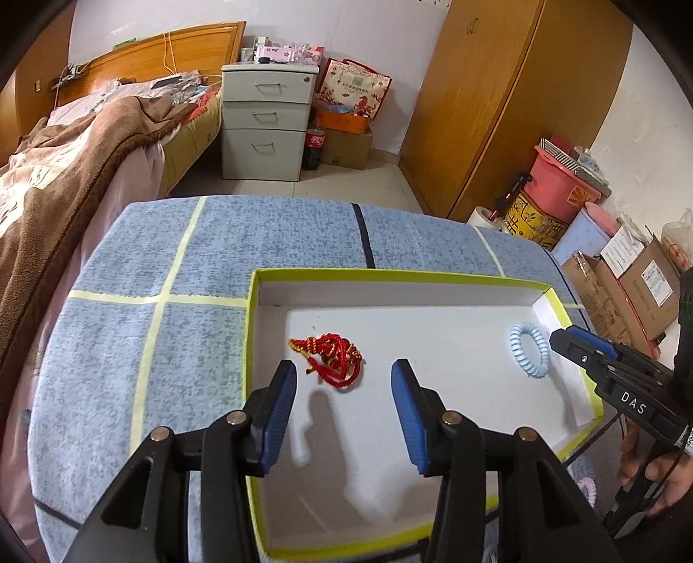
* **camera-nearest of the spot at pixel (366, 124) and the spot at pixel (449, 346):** spot at pixel (449, 346)
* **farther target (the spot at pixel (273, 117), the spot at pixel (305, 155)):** spot at pixel (305, 155)
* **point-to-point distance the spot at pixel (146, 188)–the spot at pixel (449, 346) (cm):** 65.5
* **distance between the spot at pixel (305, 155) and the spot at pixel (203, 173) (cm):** 53.4
